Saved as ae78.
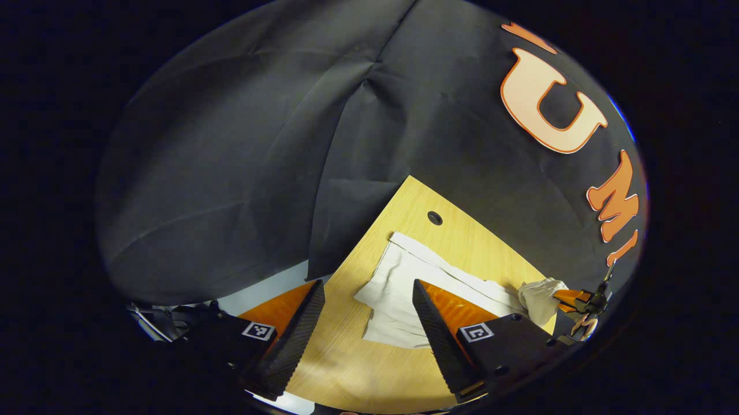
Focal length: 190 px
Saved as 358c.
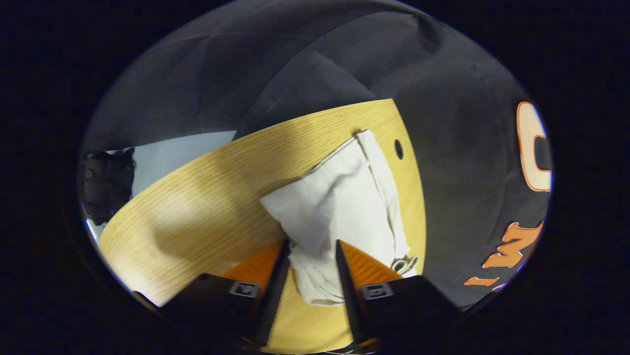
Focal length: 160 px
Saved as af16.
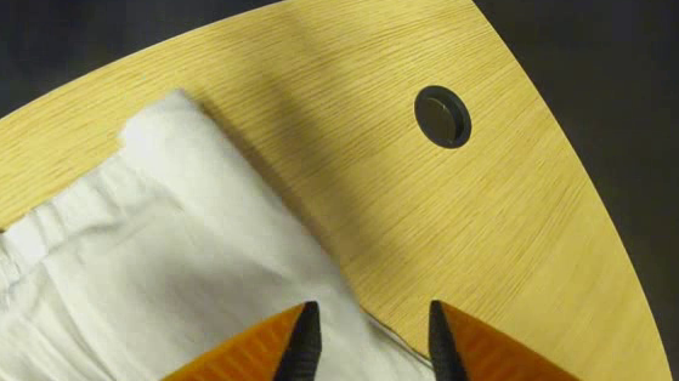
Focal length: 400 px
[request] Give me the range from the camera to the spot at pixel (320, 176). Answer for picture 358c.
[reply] approx. 0.173 m
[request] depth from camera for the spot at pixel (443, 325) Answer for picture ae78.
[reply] approx. 0.077 m
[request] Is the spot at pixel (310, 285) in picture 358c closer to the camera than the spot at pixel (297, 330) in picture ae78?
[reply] no
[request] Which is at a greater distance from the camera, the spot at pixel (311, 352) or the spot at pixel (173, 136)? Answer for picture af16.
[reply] the spot at pixel (173, 136)
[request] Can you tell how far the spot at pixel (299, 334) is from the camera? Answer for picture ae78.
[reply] approx. 0.076 m
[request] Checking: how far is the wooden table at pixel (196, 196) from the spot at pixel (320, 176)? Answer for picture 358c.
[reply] approx. 0.126 m
